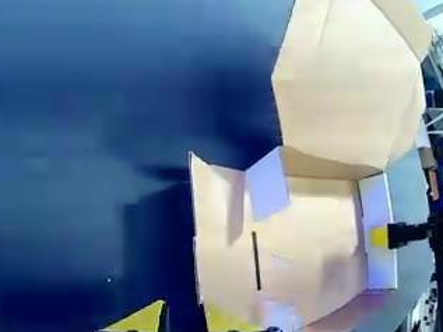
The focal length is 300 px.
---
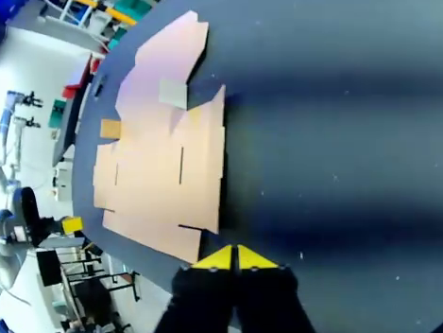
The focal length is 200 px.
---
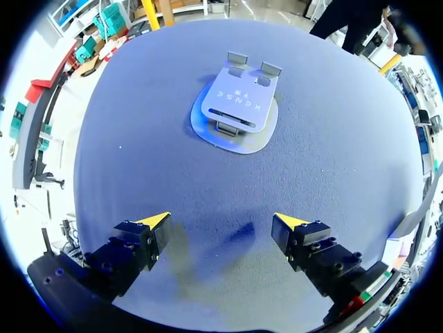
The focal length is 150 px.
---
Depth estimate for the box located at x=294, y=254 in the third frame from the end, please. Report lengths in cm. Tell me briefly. 23.7cm.
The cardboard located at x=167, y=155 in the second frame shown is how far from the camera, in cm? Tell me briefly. 25.3cm, roughly.
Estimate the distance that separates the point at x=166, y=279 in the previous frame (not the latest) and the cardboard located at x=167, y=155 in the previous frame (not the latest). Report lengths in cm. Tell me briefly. roughly 17.0cm
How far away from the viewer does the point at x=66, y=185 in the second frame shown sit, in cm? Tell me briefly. Roughly 214.1cm.
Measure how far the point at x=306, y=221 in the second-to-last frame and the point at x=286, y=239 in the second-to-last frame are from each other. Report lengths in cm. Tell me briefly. About 2.4cm apart.
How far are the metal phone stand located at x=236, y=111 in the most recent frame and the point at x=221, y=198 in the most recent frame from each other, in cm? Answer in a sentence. I get 7.5cm.
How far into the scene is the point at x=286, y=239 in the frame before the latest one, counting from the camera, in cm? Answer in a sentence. I'd say 15.1cm.
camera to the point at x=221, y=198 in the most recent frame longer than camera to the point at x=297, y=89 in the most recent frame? Nope
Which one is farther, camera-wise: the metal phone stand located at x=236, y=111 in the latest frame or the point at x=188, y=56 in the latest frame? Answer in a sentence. It would be the point at x=188, y=56 in the latest frame.
